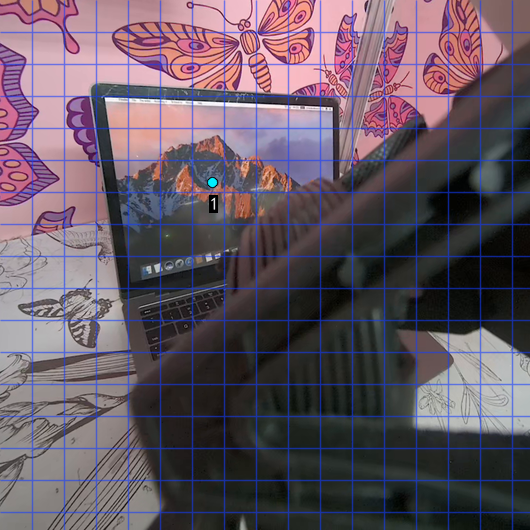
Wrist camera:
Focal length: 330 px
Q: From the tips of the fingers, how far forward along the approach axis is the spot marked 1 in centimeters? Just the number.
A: 29.6
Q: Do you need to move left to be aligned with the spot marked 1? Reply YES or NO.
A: YES.
